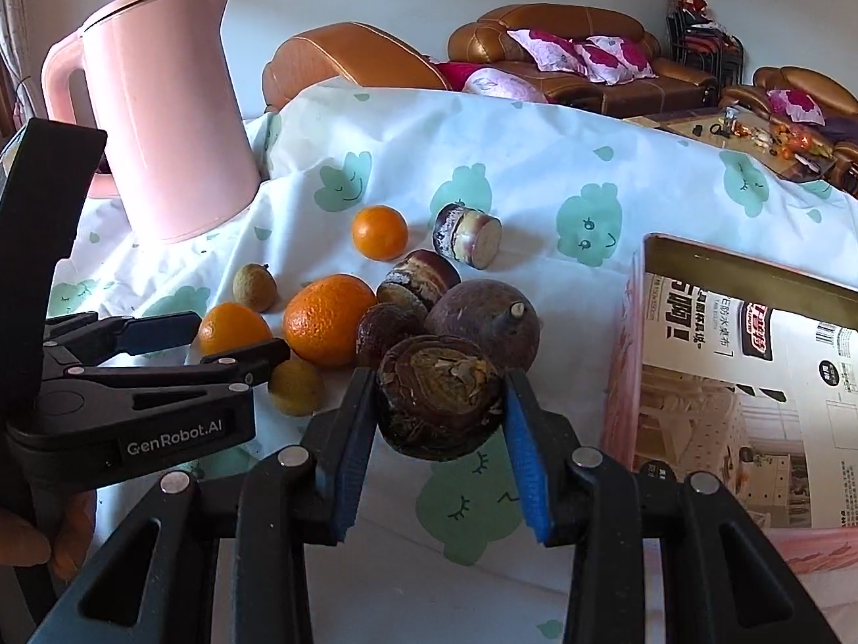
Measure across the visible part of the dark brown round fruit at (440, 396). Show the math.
Real span ≈ 3.7 cm
Opposite edges: (437, 460), (443, 336)
Span in the image = √((443 − 437)² + (460 − 336)²) = 124 px
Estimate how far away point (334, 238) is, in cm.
27.2
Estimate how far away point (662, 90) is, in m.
2.199
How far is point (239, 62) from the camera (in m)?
1.772
